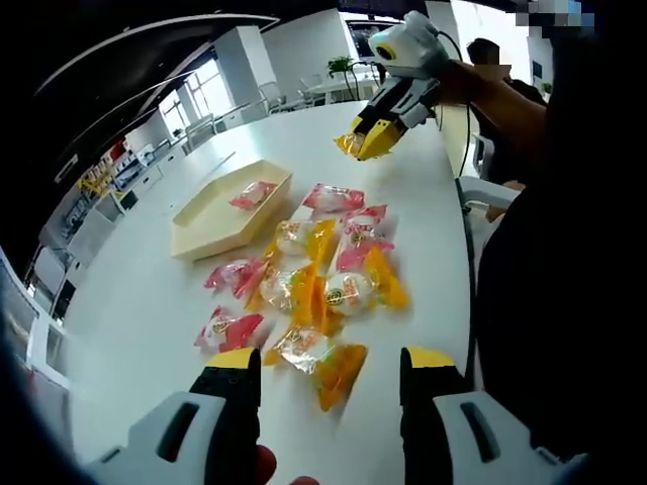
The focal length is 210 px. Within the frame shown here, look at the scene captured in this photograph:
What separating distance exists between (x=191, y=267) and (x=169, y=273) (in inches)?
2.06

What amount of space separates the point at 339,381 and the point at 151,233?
494 millimetres

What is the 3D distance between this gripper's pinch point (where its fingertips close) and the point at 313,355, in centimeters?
1.9

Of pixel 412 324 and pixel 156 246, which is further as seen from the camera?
pixel 156 246

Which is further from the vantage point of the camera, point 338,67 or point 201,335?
point 338,67

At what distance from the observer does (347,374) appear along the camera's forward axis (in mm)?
118

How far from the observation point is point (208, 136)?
2071 mm

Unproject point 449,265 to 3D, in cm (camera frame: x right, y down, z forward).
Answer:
(10.3, 1.7, 16.4)

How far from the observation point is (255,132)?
0.693m

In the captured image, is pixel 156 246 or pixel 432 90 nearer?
pixel 432 90

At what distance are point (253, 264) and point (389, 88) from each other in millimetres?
261

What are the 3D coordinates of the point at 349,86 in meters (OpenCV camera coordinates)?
(0.202, -1.681, 1.787)

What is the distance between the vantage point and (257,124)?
81.4 cm

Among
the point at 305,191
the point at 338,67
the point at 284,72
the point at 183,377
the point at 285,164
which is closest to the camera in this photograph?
the point at 183,377

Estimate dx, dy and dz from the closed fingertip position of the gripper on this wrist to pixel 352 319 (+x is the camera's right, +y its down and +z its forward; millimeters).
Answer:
(19, 5, 28)

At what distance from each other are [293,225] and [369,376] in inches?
6.01

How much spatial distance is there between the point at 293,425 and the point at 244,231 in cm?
18.6

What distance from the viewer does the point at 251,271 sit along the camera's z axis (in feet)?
0.603

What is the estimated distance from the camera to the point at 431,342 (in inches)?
5.00

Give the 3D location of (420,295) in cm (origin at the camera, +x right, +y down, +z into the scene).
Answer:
(7.0, 3.9, 15.4)

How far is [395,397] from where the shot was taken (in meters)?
0.107

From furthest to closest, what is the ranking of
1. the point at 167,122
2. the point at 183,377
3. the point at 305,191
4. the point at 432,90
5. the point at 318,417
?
the point at 167,122 > the point at 305,191 > the point at 432,90 > the point at 183,377 > the point at 318,417

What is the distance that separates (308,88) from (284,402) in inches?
109.82

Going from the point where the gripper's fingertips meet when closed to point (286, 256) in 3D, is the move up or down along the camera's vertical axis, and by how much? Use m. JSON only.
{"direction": "up", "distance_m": 0.040}

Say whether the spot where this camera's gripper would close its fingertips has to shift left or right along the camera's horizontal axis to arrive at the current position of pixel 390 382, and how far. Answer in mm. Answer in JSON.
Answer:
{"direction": "right", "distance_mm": 42}

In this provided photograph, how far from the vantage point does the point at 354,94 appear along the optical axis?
1.997 m

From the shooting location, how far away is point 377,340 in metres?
0.139
